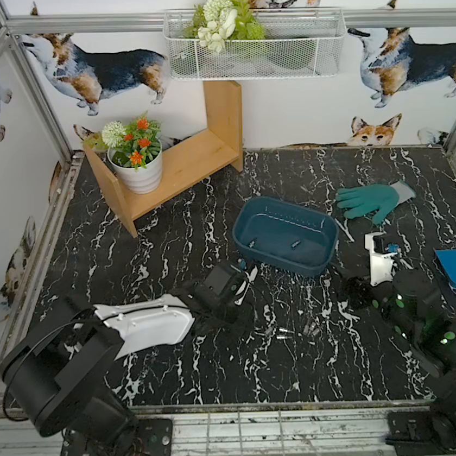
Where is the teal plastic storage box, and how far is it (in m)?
(287, 236), 1.053 m
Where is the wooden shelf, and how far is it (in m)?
(188, 163), 1.138 m
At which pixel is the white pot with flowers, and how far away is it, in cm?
(134, 151), 94.1 cm
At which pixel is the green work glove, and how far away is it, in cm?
(357, 202), 109.8 cm
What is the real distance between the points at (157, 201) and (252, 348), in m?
0.423
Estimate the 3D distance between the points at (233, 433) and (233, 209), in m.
0.527
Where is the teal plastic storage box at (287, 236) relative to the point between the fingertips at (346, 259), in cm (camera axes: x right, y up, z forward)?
-9.6, 1.8, 21.9
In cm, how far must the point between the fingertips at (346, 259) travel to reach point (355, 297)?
10.8
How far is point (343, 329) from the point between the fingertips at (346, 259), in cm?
17.4
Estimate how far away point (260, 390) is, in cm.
81.2
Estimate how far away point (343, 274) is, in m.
0.739
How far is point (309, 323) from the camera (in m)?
0.893
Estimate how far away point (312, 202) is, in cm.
111.9
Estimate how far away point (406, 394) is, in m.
0.808
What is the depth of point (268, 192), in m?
1.143
